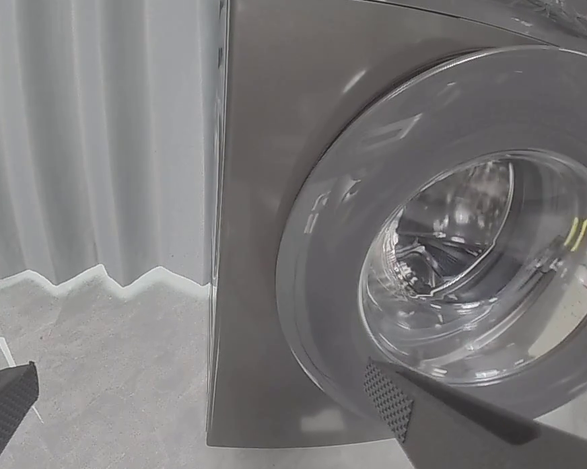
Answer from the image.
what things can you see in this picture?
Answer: washing machine, curtain, floor, gripper fingers
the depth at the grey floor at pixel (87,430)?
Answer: Its depth is about 22.2 inches.
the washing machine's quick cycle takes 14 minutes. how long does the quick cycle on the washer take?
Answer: 14 minutes
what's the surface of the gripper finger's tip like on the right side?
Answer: it has a dark, bumpy grid-like texture.
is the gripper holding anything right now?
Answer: no, nothing between its fingers
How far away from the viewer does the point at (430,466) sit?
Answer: The depth is 3.2 inches.
